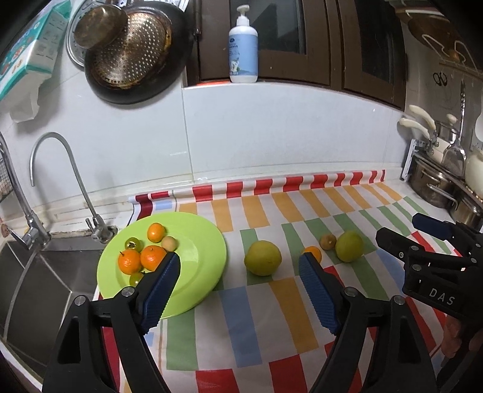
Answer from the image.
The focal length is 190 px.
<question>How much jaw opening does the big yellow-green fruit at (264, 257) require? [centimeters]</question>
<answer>5</answer>
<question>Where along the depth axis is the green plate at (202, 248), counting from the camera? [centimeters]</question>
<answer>28</answer>
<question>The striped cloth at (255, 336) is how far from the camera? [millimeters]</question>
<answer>176</answer>
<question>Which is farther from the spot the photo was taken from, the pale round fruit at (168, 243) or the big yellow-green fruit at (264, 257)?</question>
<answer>pale round fruit</answer>
